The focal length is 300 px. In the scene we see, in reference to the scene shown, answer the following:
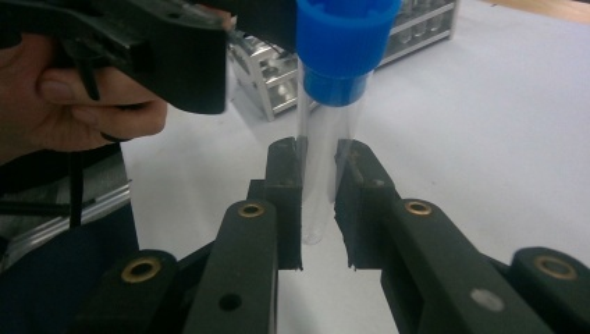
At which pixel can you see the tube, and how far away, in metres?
(324,177), 0.073 metres

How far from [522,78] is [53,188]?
1.72 meters

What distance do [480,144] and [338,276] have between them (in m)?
0.16

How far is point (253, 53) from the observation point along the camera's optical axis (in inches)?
10.36

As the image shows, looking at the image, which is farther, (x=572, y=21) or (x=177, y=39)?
(x=572, y=21)

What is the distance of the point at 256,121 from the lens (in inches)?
12.32

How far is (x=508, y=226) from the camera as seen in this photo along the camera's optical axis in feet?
0.62

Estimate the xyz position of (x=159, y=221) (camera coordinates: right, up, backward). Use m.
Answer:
(-0.109, -0.045, -0.244)

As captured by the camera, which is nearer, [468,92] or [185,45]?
[185,45]

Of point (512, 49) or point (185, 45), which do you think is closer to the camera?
point (185, 45)

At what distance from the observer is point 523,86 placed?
0.905 feet

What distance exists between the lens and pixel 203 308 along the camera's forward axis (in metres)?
0.04

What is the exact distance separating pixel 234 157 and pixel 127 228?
13.1 centimetres

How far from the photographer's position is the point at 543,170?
0.21 metres

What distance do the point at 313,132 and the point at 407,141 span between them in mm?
216

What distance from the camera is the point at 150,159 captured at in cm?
30.3

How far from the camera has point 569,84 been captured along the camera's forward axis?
26.7 cm

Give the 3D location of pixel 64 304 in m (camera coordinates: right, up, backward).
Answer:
(-0.187, -0.112, -0.245)
